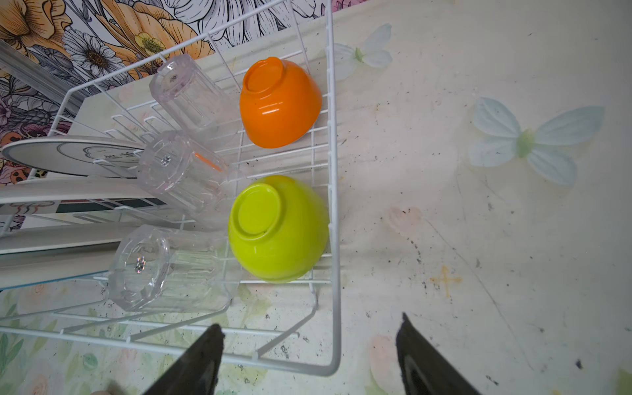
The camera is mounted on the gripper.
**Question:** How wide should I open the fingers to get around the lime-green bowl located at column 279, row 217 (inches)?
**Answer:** About 4 in.

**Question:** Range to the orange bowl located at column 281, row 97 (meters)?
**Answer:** About 0.25 m from the camera.

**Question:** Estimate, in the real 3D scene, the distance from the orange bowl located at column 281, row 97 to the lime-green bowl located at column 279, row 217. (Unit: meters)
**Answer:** Roughly 0.14 m in a straight line.

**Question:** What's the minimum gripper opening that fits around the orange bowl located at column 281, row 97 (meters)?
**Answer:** That'd be about 0.10 m.

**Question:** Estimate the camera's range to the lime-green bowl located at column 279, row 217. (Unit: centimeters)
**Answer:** Close to 18 cm.

